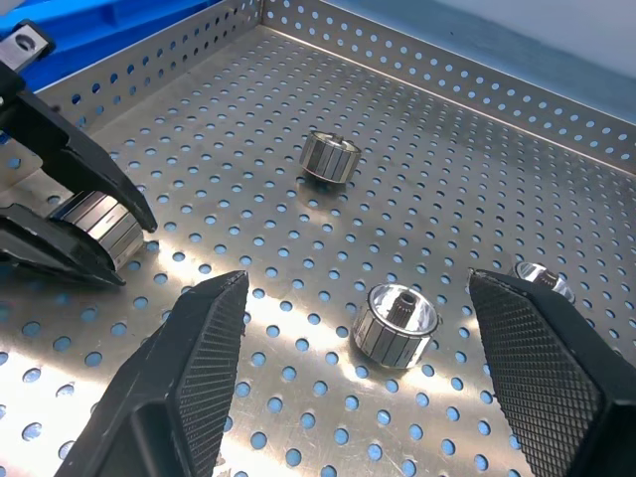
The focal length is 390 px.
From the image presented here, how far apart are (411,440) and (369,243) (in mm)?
115

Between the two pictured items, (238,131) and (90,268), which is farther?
(238,131)

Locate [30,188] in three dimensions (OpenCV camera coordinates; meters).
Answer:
(-0.153, -0.027, 0.208)

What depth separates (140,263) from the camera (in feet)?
0.645

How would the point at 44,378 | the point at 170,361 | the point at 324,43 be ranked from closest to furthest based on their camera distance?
the point at 170,361, the point at 44,378, the point at 324,43

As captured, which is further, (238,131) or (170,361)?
(238,131)

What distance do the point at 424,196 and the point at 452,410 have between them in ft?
0.516

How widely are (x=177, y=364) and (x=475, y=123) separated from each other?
0.411 metres

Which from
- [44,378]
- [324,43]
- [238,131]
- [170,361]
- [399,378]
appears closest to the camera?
[170,361]

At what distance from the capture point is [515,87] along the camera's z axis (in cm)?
39.2

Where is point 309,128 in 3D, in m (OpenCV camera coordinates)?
(-0.005, -0.090, 0.320)

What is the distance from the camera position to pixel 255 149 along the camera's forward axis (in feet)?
0.929

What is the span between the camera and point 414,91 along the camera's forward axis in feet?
1.361

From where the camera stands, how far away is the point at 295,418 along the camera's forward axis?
0.554 ft

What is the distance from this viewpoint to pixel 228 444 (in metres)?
0.156

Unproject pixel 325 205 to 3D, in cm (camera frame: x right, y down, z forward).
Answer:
(0.7, -2.2, 26.2)

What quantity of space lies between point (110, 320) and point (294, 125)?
0.204m

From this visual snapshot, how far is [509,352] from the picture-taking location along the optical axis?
0.272ft

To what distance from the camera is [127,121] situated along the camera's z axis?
26.7 cm

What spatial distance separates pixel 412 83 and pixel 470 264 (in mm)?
244

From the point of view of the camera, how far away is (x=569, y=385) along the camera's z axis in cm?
6.4

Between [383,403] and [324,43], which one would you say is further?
[324,43]

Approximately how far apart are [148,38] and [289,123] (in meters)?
0.115
